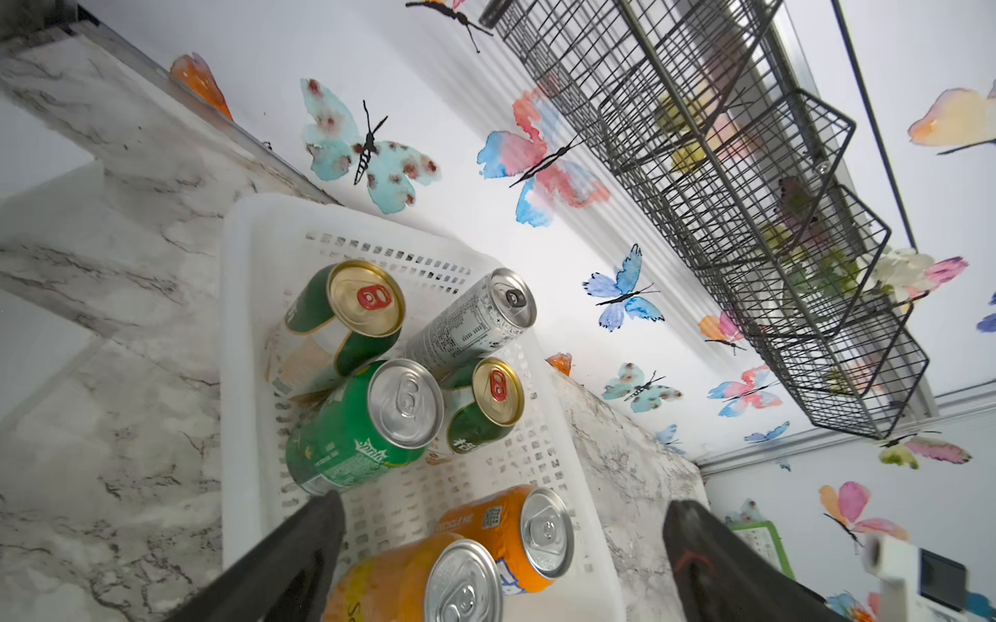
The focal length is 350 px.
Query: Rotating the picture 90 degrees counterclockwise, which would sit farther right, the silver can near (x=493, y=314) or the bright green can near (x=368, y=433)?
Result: the bright green can
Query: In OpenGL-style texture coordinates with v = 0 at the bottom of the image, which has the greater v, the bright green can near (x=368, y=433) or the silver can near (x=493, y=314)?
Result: the silver can
